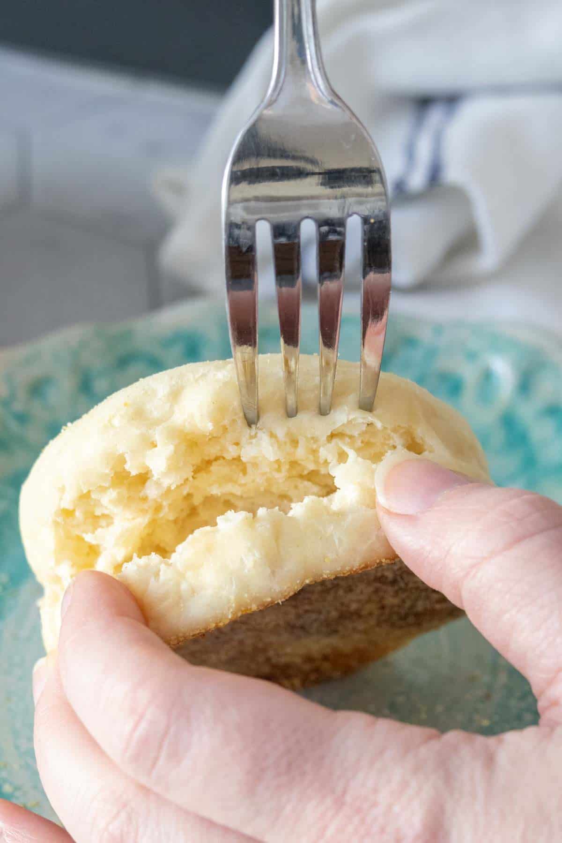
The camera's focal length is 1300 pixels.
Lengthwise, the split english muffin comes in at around 3in.
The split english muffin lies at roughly 9in from the camera.
